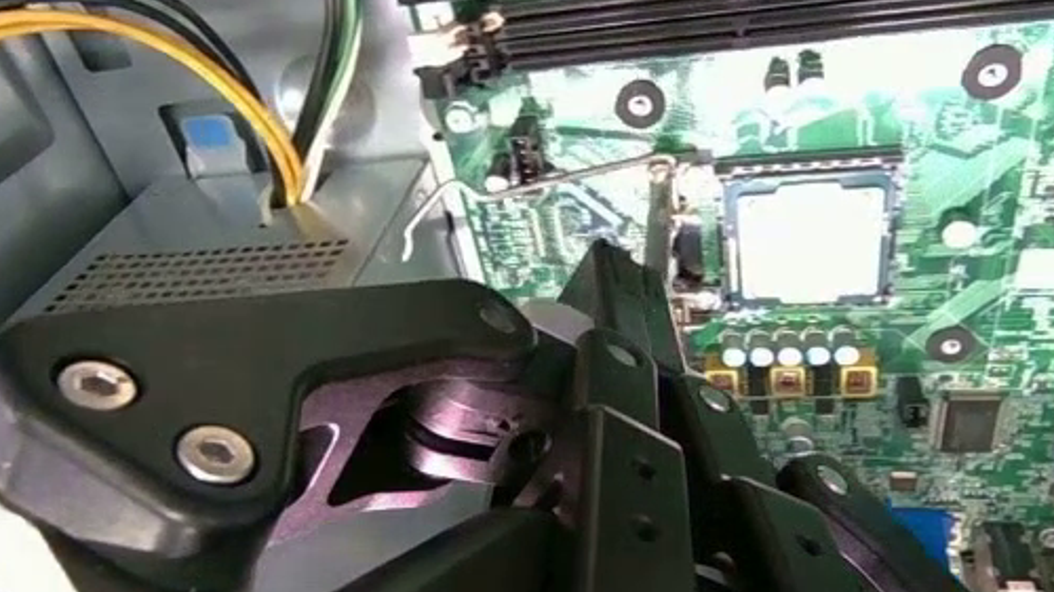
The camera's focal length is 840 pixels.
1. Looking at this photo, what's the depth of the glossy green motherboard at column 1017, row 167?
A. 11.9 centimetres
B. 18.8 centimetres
B.
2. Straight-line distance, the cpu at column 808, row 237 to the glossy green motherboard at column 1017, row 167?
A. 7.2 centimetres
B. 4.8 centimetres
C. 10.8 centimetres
B.
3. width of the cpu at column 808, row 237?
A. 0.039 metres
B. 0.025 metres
A.
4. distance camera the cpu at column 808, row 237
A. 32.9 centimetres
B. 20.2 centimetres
B.
